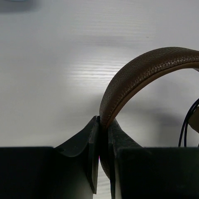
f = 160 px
How far is the brown headband at <151, 68> away from point <22, 109>? Answer in millimetres. A rough figure will do. Just the number.
Answer: 167
I need to know if the brown headband at <151, 68> is closer than 50 millimeters to the camera. (Y/N)
Answer: N.
Between point <89, 22> and point <25, 118>, what's the distance? Answer in millimetres. A rough figure will do. Just the number.
Answer: 154
is point <89, 22> closer than 100 millimeters to the camera
(Y/N)
Answer: N.
How far apart are point <91, 21> and point <90, 63> in real space, point to point? Answer in millimetres. A rough figure will do. Just the number.
Answer: 60
Point <166, 54> vs point <25, 118>: is the first one nearer the camera? (Y/N)
Answer: Y.
